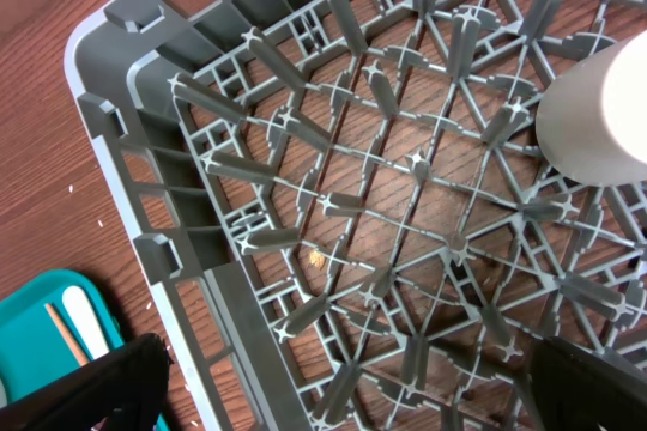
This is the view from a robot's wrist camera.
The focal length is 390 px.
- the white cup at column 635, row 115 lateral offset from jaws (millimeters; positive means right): 117
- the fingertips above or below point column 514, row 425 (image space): above
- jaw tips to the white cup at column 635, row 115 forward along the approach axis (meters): 0.090
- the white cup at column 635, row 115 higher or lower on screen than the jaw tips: higher
